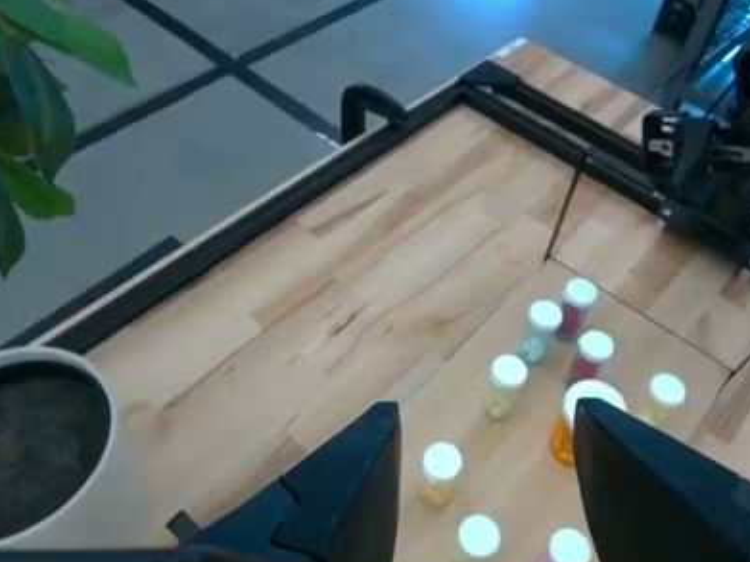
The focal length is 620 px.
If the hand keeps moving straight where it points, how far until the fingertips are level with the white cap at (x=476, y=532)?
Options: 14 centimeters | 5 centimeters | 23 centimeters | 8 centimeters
23 centimeters
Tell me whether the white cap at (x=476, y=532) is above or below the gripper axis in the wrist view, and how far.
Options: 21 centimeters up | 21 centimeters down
21 centimeters down
